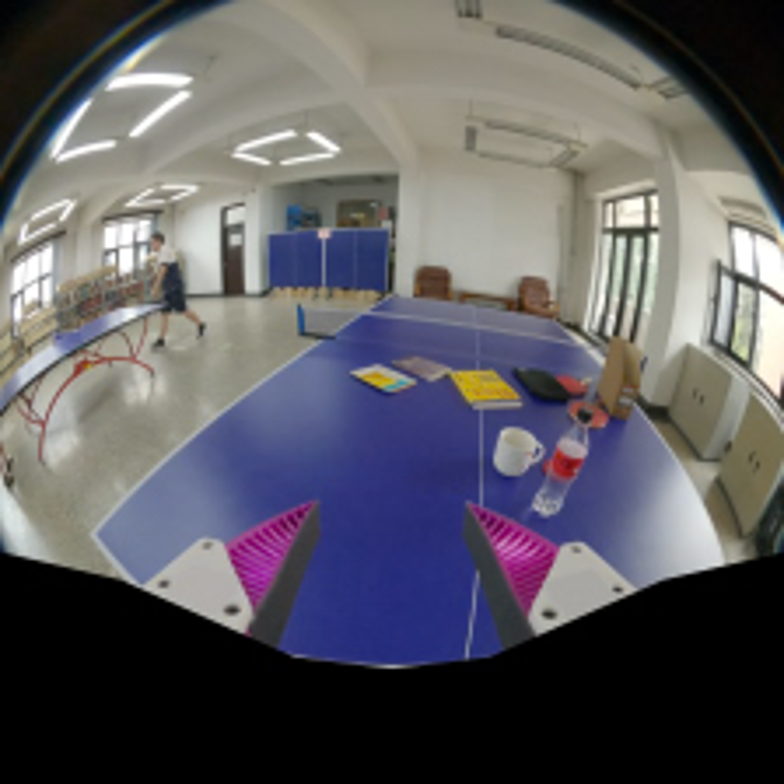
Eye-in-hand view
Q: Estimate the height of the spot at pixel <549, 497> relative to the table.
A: About 5.0 centimeters.
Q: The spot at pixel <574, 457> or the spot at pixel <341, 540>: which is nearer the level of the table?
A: The spot at pixel <341, 540>.
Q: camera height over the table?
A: About 46.7 centimeters.
